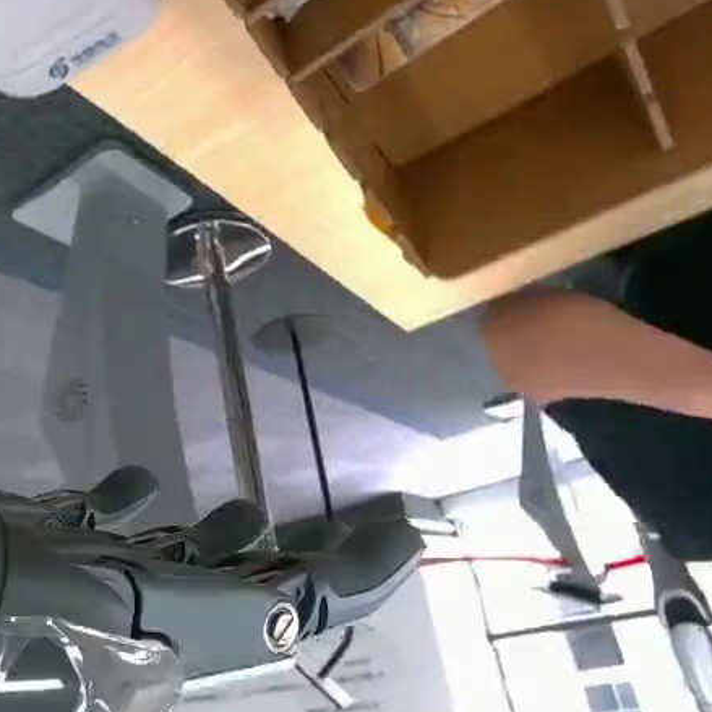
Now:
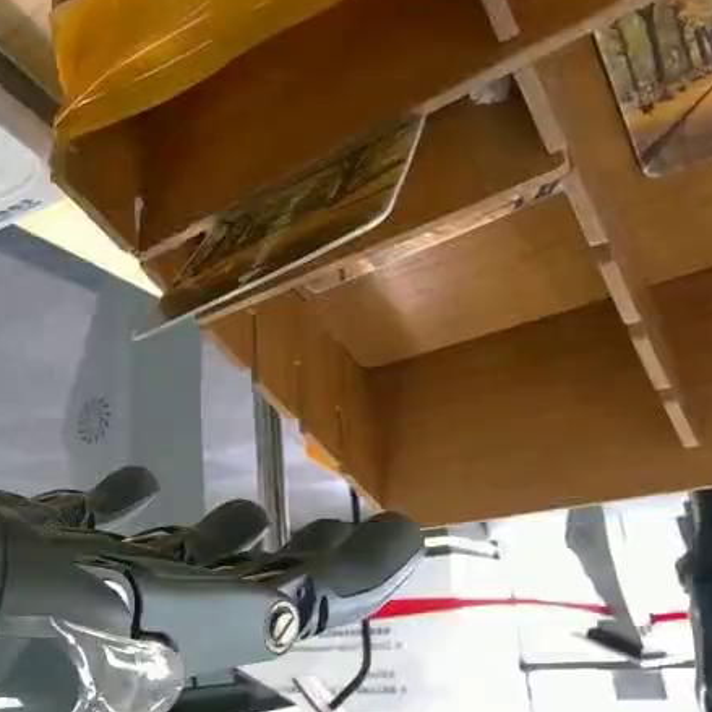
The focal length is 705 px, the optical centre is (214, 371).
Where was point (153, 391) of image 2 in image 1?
[127, 368]
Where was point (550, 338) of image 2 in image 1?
[547, 107]
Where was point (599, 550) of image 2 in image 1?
[553, 513]
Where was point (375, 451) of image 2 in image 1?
[413, 227]
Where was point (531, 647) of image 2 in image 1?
[494, 613]
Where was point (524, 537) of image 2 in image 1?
[479, 513]
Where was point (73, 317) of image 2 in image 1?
[32, 318]
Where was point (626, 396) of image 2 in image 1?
[613, 131]
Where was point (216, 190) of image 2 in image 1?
out of view
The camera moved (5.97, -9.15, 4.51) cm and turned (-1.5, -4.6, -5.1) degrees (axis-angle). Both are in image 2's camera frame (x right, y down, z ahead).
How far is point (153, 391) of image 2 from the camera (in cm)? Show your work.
Match in image 1: (127, 368)
Lens distortion: small
With the camera's turn undone = (127, 368) rotated by (1.5, 4.6, 5.1) degrees = (185, 344)
Parallax in y = 344 - 391 = -47 px
Pixels from centre = 344 - 371 = -27 px
Depth = (focal length * move down - pixels from centre * move ahead) / parallax = (705 * (-9.15) - (-27) * 4.51) / (-47) = (-6450.75 - (-121.77)) / (-47) = -6328.98 / (-47) = 134.7 cm
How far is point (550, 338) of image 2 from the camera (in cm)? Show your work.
Match in image 1: (547, 107)
Lens distortion: small
With the camera's turn undone = (547, 107) rotated by (1.5, 4.6, 5.1) degrees = (648, 109)
Parallax in y = 109 - 338 = -229 px
Pixels from centre = 109 - 371 = -262 px
Depth = (focal length * move down - pixels from centre * move ahead) / parallax = (705 * (-9.15) - (-262) * 4.51) / (-229) = (-6450.75 - (-1181.62)) / (-229) = -5269.13 / (-229) = 23.0 cm
